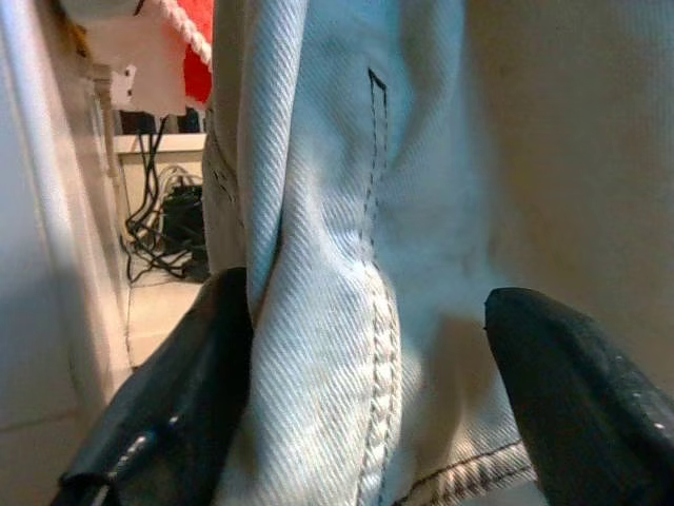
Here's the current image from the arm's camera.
Input: camera-to-surface at (490, 323) minus camera-to-surface at (559, 333)? (Unit: centimeters) Roughly is fine.
Output: Around 2 cm
Input: Along the viewing direction, how far away is the surface at (361, 263)? (Unit: centimeters) Roughly is fine.
Output: Around 8 cm
Input: Of the surface at (375, 77) and the surface at (455, 270), which lies nearer to the camera?
Output: The surface at (375, 77)
Input: How far is the surface at (565, 318) from me, looking through this camera? (Unit: centimeters) Roughly is fine.
Output: Around 8 cm
Input: Measure the straight-line distance from the surface at (375, 77) to the surface at (490, 323). (Unit: centimeters) Roughly is fine.
Output: Around 6 cm
Input: Along the viewing direction, how far away is the surface at (500, 436)? (Unit: centimeters) Roughly is fine.
Output: Around 10 cm
